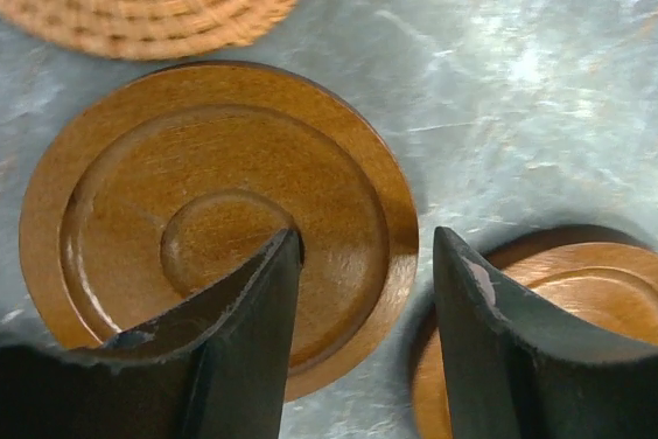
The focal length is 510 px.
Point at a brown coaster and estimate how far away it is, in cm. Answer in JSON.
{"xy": [219, 154], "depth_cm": 13.7}
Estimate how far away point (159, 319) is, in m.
0.083
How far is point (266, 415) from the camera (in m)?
0.095
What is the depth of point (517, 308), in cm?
8.7
